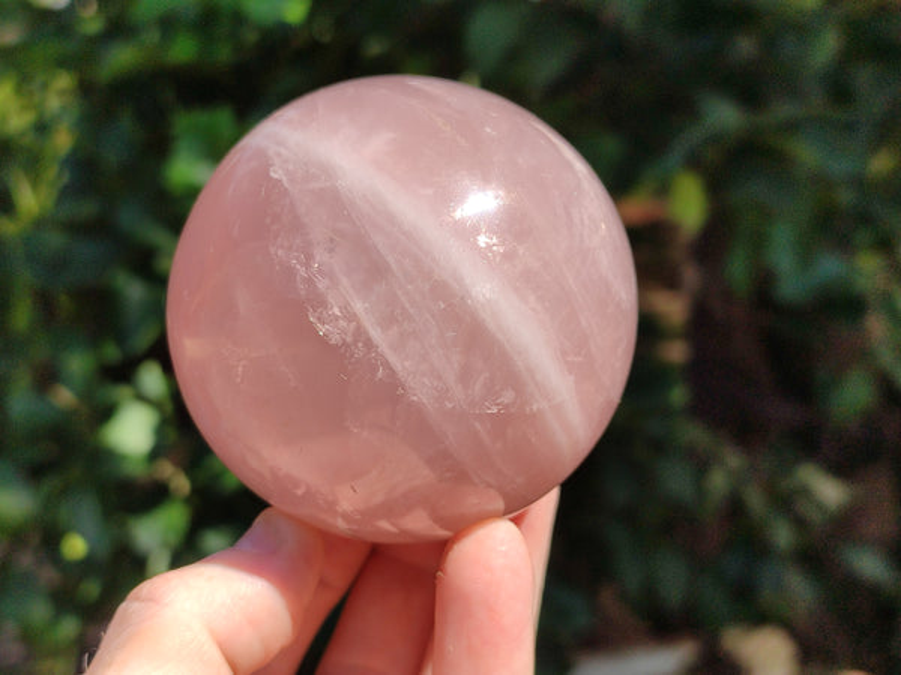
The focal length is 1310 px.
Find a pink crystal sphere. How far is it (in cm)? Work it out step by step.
Position in the image: (403, 306)
Edges: (182, 387), (619, 230)
Size in pixels = sqrt((619 - 182)^2 + (387 - 230)^2) = 464 px
True size: about 7.1 cm
Depth = focal length * true size / size in pixels = 1310 * 7.1 / 464 = 20.0 cm
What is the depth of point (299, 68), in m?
0.278
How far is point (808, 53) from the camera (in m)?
0.263
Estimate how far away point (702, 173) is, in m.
0.280
